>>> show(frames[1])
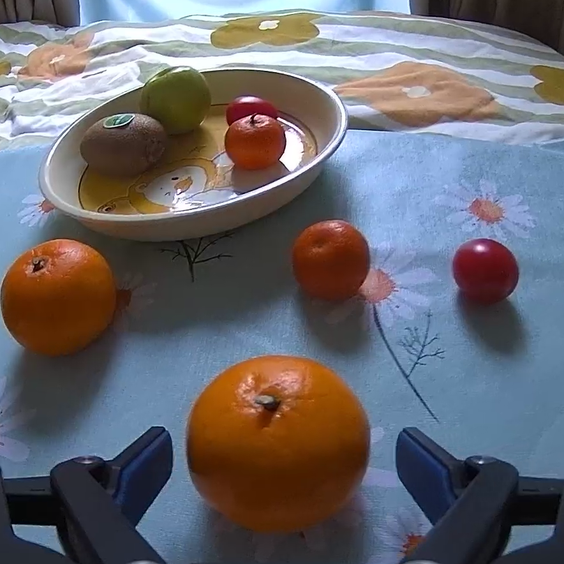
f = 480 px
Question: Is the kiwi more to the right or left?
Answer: Left.

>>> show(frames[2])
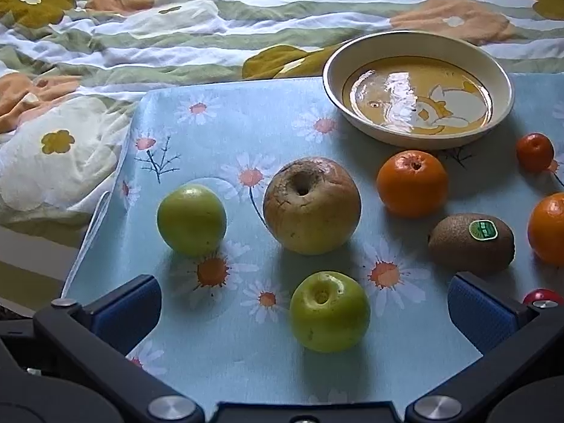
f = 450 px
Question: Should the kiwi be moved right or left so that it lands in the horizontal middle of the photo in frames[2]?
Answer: Left.

